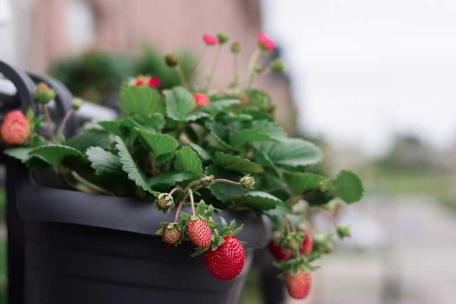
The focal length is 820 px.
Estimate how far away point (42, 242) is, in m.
0.58
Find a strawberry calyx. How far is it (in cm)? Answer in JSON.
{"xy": [221, 236], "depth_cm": 54.8}
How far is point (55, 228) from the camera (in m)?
0.57
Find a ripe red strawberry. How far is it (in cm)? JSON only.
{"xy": [225, 260], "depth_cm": 54.6}
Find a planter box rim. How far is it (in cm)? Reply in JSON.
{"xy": [117, 211], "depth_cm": 54.5}
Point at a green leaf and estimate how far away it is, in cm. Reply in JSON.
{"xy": [291, 152], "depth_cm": 65.9}
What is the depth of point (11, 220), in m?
0.64
